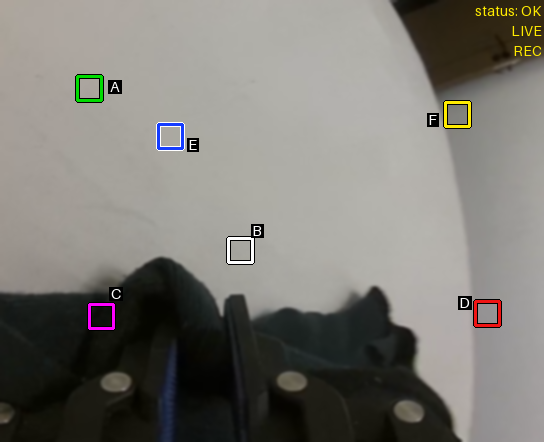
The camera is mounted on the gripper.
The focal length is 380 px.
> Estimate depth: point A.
The depth is 13.1 centimetres.
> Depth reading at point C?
It's about 10.8 centimetres away.
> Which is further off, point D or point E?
point D
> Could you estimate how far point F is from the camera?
The depth is 182.5 centimetres.
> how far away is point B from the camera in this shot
About 18.3 centimetres from the camera.
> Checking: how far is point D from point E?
154.8 centimetres or so.
